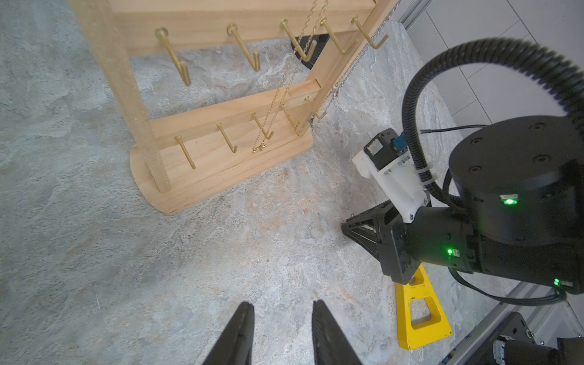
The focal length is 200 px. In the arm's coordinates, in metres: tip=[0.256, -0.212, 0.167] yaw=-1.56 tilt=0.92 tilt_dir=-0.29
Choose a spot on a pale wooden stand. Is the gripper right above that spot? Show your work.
Pale wooden stand: at (118, 23)
Where the gripper would land: (233, 292)
Error right in the image ~ -0.083 m
Error up in the image ~ 0.105 m
Image right, in the arm's axes = (cos(yaw), sin(yaw)) = (cos(-1.56), sin(-1.56)) = (0.011, -1.000)
Image up, in the arm's axes = (-sin(yaw), cos(yaw)) = (1.000, 0.011)
Move = error right * image right + error up * image up = -0.083 * (0.011, -1.000) + 0.105 * (1.000, 0.011) = (0.104, 0.084) m
Target = tip + move = (0.256, -0.212) + (0.104, 0.084) = (0.360, -0.128) m
Distance to move = sqrt(0.104**2 + 0.084**2) = 0.134 m
Lined up (within 0.02 m)? 0.134 >= 0.02, so no
